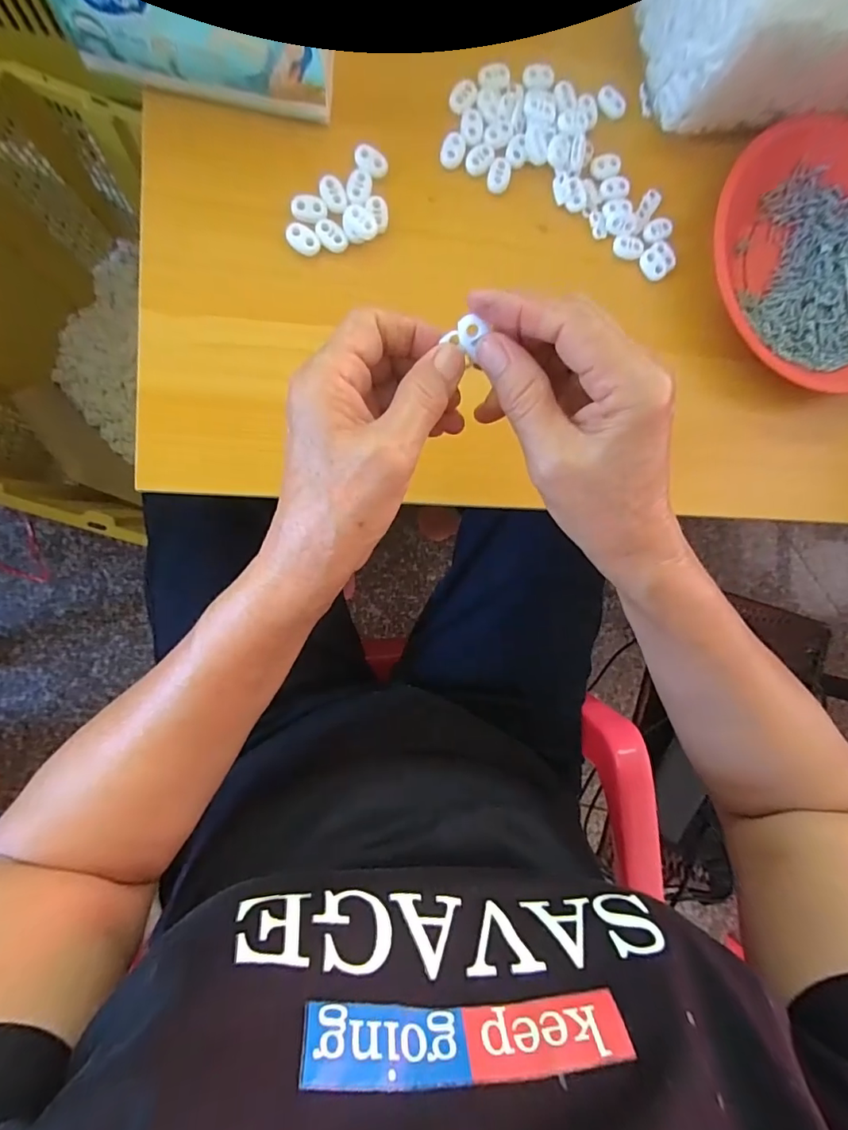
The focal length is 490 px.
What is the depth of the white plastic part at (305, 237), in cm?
31.3
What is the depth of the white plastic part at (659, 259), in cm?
35.7
